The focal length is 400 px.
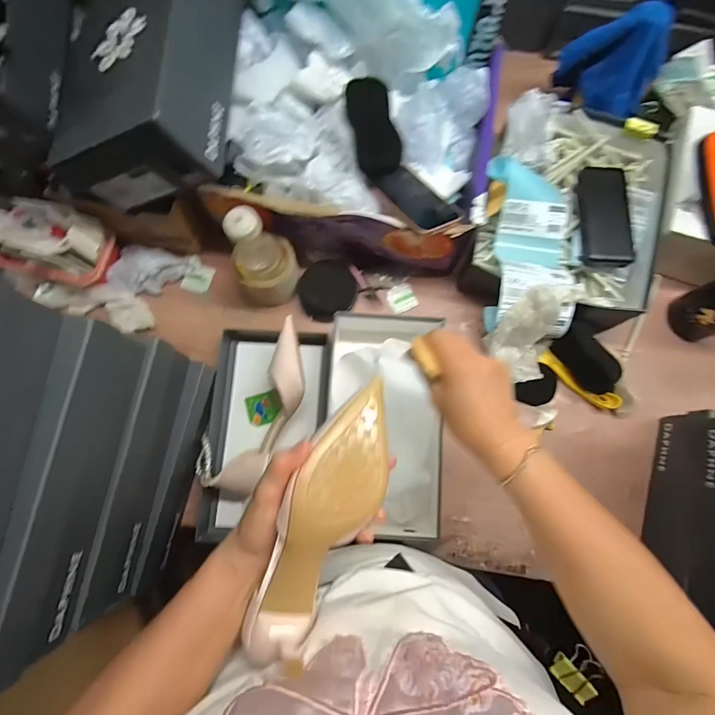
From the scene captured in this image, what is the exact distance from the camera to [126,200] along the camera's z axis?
0.547 meters

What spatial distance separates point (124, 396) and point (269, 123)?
15.66 inches

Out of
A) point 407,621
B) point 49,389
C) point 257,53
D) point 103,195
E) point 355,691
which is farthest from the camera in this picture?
point 257,53

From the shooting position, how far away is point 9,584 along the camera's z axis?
1.013 feet

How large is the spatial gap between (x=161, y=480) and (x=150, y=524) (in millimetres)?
52

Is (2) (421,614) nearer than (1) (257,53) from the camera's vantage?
Yes

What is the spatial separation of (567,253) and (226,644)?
0.643m

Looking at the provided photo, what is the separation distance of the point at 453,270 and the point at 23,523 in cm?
59.8

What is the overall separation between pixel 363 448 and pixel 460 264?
0.419 metres

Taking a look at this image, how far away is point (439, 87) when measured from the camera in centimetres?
54.1

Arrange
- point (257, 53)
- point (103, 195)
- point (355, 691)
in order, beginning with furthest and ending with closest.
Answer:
1. point (257, 53)
2. point (103, 195)
3. point (355, 691)

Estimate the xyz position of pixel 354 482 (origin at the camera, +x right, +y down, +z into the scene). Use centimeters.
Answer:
(-0.2, 9.9, 31.2)

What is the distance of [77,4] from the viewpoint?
0.636m

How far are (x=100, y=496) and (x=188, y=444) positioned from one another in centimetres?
14.4

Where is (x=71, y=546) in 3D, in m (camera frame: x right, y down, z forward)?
(-0.260, 0.173, 0.368)

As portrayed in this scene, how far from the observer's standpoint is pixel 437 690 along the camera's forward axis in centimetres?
22.2

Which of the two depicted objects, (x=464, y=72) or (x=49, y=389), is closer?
(x=49, y=389)

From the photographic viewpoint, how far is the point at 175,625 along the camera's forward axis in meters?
0.304

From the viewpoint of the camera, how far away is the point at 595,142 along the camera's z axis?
62.4 centimetres

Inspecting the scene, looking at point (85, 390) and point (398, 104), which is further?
point (398, 104)

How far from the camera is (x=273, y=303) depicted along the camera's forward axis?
63.8cm

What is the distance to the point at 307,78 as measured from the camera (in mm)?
554

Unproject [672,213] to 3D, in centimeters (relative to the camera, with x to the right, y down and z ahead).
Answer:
(45.5, -20.7, 56.1)
